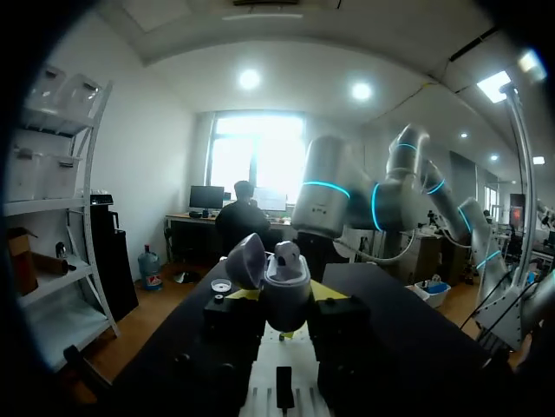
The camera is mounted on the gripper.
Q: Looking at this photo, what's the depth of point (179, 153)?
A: 238.5cm.
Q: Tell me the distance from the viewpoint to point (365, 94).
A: Depth: 194.5cm.
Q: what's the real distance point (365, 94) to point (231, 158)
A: About 229.5cm, straight-line.
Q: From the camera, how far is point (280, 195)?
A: Looks like 263.8cm.
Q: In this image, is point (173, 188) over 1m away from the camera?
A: Yes.
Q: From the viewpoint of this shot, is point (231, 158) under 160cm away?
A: No.
